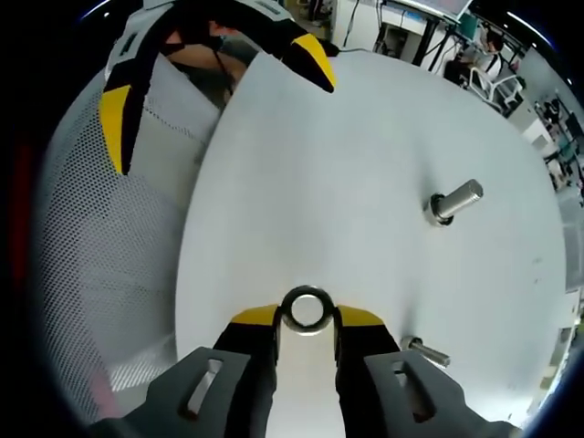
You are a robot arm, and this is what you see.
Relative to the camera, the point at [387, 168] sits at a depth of 0.185 m.
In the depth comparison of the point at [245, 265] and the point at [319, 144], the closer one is the point at [245, 265].
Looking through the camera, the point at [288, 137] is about 0.196 m away.
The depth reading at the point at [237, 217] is 0.170 m.
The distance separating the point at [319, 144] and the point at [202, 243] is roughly 0.154 m.
